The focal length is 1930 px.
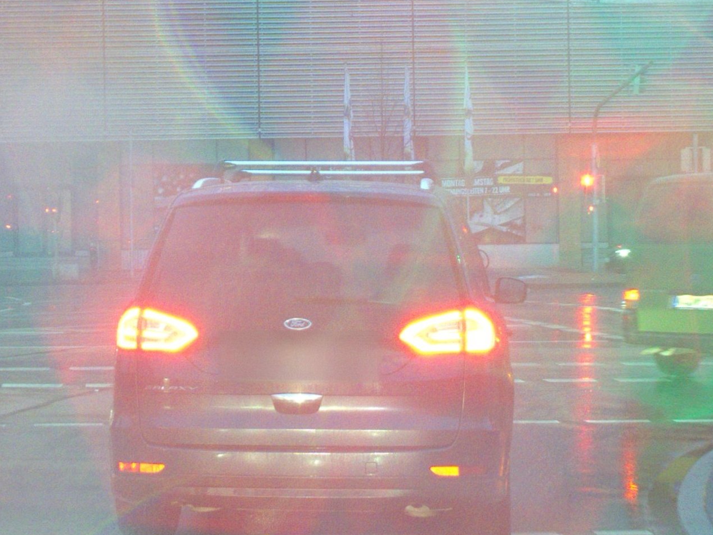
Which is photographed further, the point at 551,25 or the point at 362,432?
the point at 551,25

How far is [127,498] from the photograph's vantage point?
8.02 m

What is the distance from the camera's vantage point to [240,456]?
8.02 metres

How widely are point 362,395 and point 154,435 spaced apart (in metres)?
0.89

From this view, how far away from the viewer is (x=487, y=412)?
7.97m

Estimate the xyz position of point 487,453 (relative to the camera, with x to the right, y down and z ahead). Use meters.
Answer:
(0.54, 0.76, 7.99)

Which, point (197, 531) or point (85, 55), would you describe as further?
point (85, 55)

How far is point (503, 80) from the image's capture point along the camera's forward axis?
2617 inches

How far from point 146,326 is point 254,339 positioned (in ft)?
1.51

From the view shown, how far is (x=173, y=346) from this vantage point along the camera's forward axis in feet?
26.5

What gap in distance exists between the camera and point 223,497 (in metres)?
8.01

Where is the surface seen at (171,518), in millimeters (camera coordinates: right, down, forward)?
(-766, 1035, 8023)

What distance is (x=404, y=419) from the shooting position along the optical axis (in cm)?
796

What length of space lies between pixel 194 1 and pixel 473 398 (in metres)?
59.9

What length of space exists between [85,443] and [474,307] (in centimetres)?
171

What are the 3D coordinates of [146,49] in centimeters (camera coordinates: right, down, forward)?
(-729, -750, 6689)

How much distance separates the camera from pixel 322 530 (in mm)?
7941

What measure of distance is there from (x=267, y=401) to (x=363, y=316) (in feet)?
1.74

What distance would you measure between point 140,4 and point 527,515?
198ft

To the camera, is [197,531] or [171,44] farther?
[171,44]

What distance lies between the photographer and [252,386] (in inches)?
312
